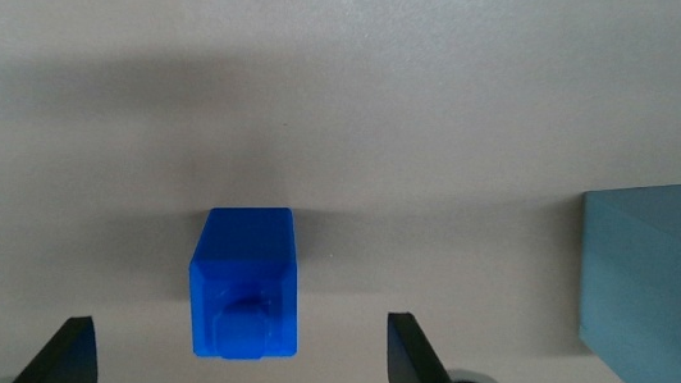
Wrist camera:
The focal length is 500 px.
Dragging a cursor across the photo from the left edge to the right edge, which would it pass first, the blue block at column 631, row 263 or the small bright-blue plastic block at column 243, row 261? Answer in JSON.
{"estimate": "the small bright-blue plastic block"}
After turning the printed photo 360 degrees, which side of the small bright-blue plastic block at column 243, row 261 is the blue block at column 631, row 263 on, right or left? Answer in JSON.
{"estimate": "right"}
